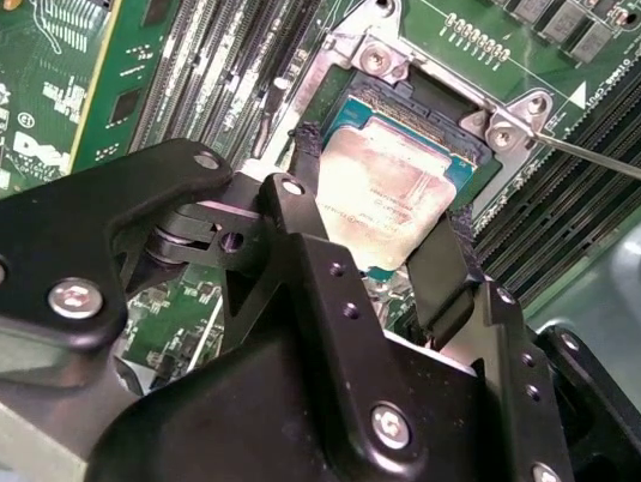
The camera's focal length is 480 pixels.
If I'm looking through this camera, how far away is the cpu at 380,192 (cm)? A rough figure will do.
14 centimeters, roughly.
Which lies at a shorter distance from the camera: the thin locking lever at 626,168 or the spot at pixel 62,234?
Pretty sure it's the spot at pixel 62,234.
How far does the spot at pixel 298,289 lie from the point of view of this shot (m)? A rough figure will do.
Its depth is about 0.08 meters.
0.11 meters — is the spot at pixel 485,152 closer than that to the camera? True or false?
false
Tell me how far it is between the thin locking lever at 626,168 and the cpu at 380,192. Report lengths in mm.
It comes to 65 millimeters.
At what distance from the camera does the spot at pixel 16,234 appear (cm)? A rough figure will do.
I'd say 7 centimeters.
